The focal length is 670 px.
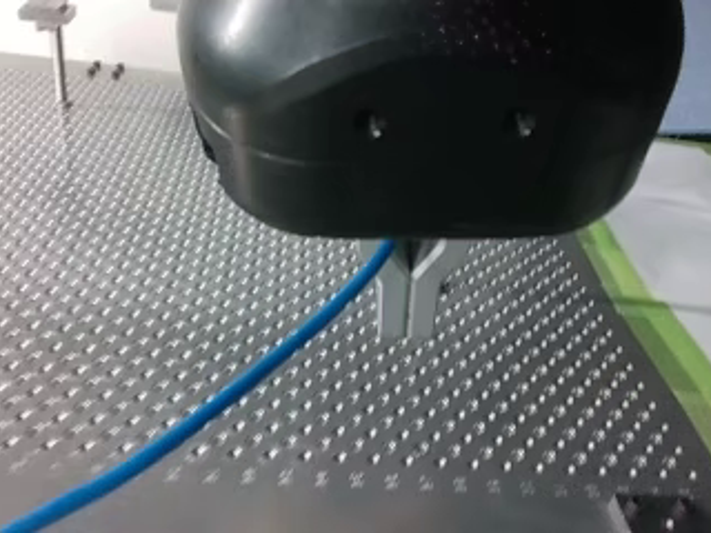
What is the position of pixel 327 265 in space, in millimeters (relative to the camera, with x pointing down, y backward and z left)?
(-1, -561, 23)

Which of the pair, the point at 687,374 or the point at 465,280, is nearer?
the point at 687,374

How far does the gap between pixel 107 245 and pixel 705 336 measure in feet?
1.60

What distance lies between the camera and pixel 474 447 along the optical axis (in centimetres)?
40.9

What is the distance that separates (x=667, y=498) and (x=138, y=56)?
48.81 inches

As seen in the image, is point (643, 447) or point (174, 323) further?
point (174, 323)

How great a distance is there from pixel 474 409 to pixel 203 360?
0.18 meters

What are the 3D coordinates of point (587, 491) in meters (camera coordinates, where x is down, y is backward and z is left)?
(0.132, -0.392, -0.136)

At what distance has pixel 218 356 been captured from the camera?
44.7 cm

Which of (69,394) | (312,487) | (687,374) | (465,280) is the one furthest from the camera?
(465,280)

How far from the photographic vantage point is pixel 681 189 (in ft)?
2.80

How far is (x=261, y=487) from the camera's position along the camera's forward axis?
36.1cm

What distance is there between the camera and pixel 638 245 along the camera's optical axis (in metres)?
0.68

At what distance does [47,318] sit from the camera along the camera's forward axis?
0.45m

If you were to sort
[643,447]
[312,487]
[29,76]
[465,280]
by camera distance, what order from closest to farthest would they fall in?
1. [312,487]
2. [643,447]
3. [465,280]
4. [29,76]

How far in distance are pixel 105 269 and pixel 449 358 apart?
0.27m

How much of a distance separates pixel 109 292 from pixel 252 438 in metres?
0.17

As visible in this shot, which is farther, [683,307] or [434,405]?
[683,307]

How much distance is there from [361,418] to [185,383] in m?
0.11

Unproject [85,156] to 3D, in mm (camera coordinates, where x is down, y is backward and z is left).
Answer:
(-107, -664, 263)

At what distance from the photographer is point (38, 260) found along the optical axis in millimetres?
508

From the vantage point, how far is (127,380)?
41.6 centimetres

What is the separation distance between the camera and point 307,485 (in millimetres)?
367
